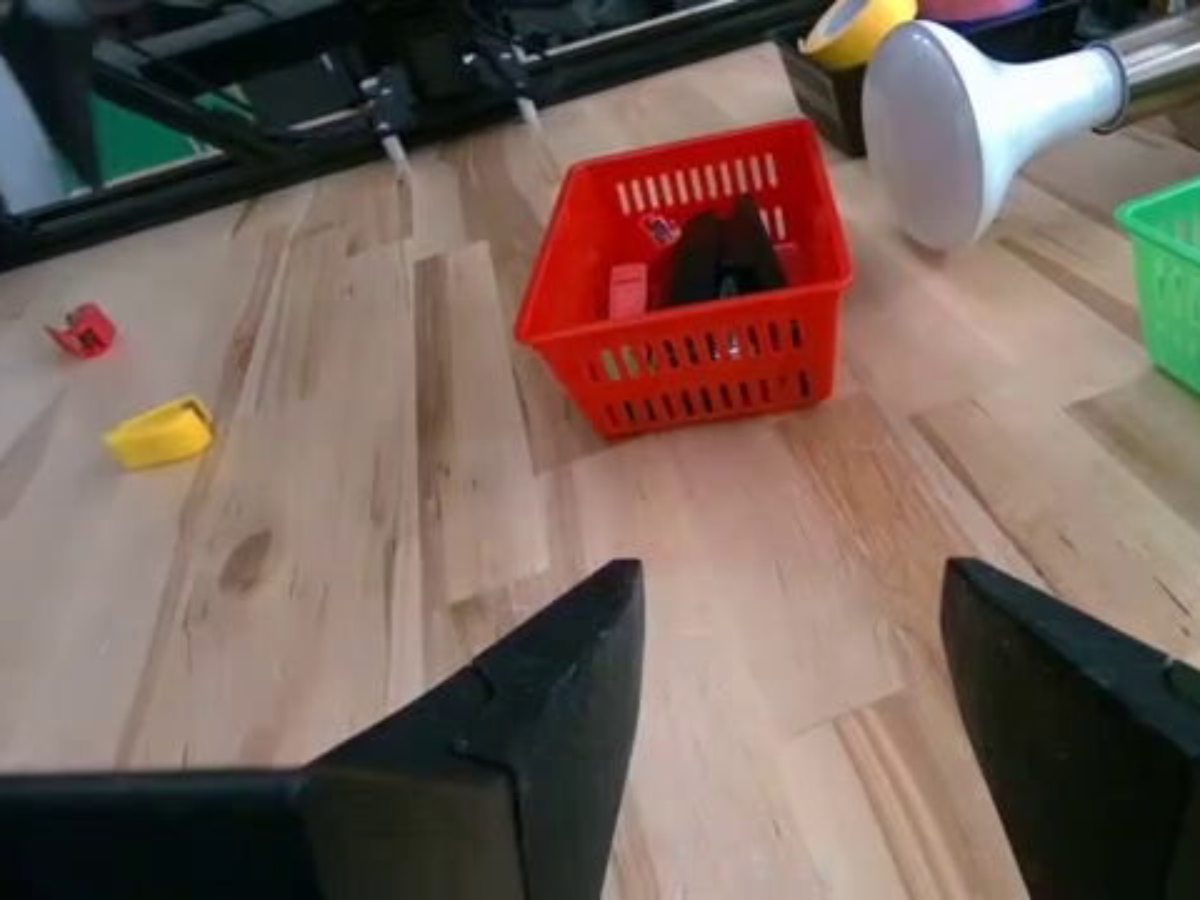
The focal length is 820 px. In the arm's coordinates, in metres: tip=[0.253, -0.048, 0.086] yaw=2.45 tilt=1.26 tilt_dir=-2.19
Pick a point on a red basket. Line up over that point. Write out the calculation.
Red basket: at (708, 361)
Spot straight below the gripper: below the image
Gap right in the image ≈ -0.032 m
Gap up in the image ≈ 0.169 m
Image right, in the arm's axes = (cos(yaw), sin(yaw)) = (cos(2.45), sin(2.45)) = (-0.770, 0.638)
Image up, in the arm's axes = (-sin(yaw), cos(yaw)) = (-0.638, -0.770)
Move = gap right · image right + gap up · image up = -0.032 · (-0.770, 0.638) + 0.169 · (-0.638, -0.770) = (-0.083, -0.151) m
New position = tip + move = (0.253, -0.048) + (-0.083, -0.151) = (0.170, -0.199) m
Length of the move = √((-0.083)² + (-0.151)²) = 0.172 m
Lined up already (within 0.02 m)? 0.172 ≥ 0.02, so no
